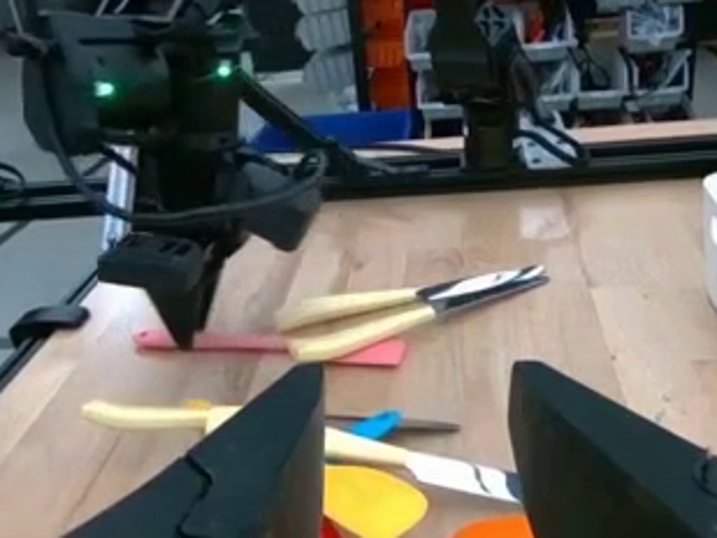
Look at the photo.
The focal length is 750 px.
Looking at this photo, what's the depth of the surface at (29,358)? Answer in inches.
23.3
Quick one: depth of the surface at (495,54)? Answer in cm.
68.8
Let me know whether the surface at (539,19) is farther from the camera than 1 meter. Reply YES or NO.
YES
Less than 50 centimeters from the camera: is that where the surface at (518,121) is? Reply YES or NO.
NO
